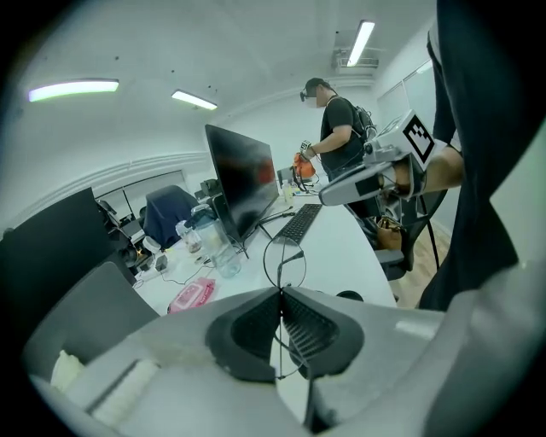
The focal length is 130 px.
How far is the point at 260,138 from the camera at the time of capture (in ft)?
9.723

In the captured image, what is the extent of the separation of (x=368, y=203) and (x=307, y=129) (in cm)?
332.7

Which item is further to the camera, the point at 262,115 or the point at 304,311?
the point at 262,115

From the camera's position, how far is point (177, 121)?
2.430m

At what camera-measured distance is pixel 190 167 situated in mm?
3168

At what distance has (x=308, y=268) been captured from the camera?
390mm

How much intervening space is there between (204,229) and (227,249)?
0.345 ft

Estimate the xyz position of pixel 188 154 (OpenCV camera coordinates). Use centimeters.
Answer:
(-237.5, -181.3, 285.8)

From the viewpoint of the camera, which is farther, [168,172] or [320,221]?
[168,172]

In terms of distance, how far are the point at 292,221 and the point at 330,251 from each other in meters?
0.285

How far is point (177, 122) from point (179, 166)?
1.224 metres

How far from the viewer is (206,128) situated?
269 millimetres

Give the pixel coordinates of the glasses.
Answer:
[284,263]

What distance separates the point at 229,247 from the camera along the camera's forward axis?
0.420 metres

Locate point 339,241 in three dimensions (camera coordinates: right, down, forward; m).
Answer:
(0.244, 0.075, 0.466)

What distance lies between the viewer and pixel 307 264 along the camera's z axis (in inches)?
16.05

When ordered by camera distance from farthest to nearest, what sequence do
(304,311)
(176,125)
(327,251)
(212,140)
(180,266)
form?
(176,125), (180,266), (327,251), (212,140), (304,311)

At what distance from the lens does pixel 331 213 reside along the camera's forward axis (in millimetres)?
684
